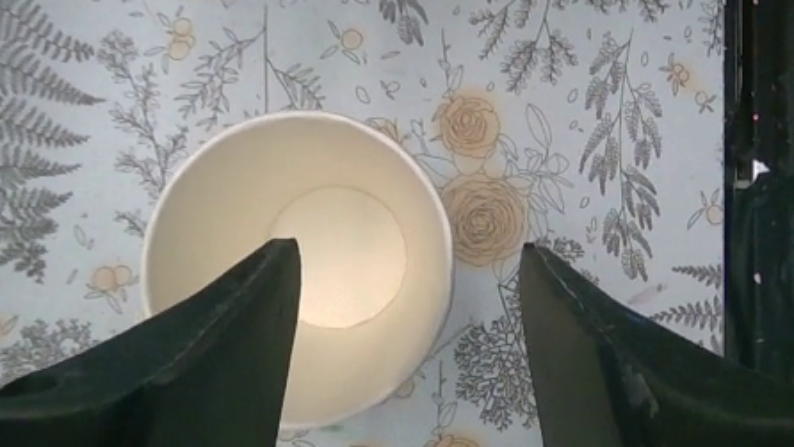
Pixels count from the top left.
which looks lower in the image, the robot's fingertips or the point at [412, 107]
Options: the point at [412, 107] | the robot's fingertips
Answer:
the robot's fingertips
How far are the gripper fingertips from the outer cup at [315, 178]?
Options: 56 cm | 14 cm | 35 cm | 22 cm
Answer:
14 cm
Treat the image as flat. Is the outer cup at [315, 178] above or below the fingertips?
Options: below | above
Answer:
above
